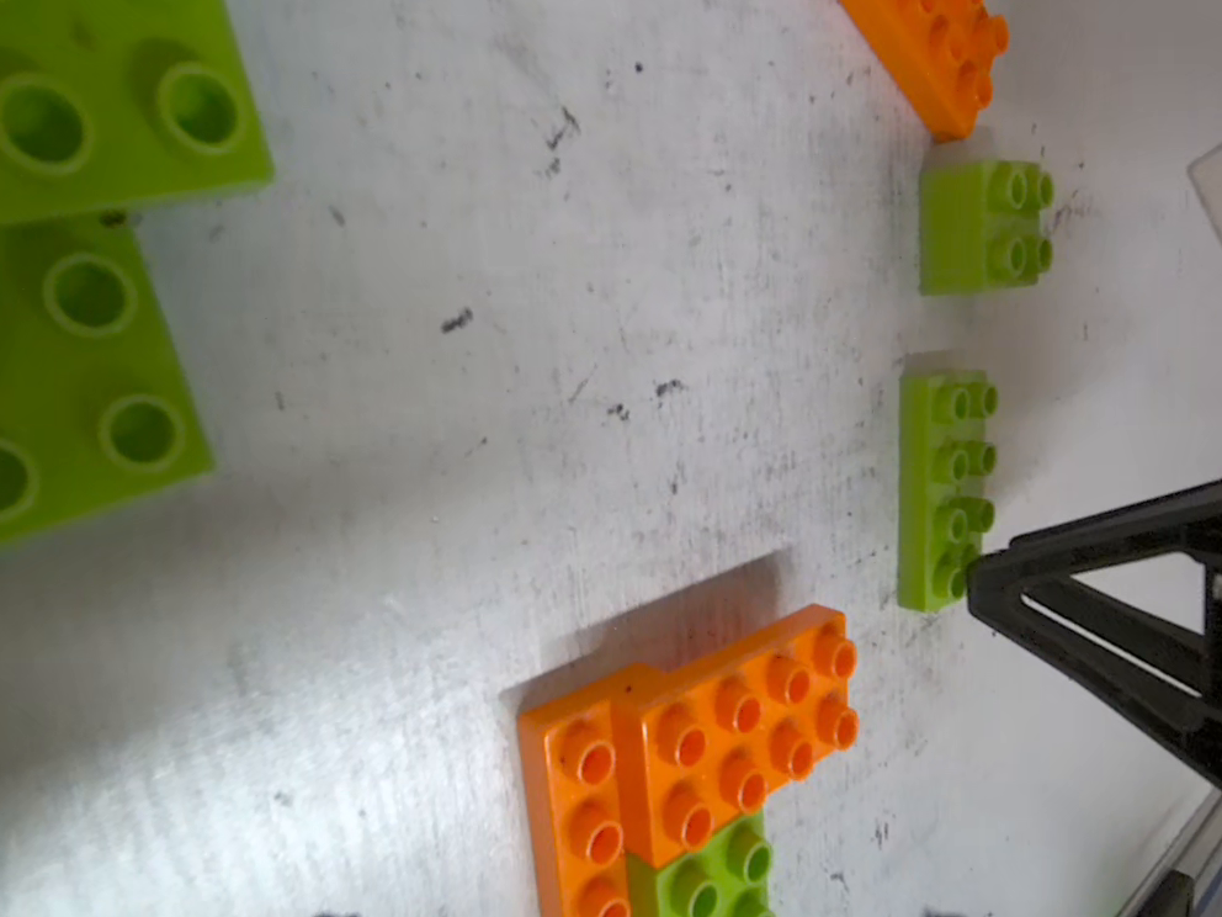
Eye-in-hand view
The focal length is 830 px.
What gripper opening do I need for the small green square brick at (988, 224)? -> Approximately 3.7 cm
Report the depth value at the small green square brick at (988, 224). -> Approximately 21.6 cm
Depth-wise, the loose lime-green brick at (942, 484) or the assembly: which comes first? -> The assembly
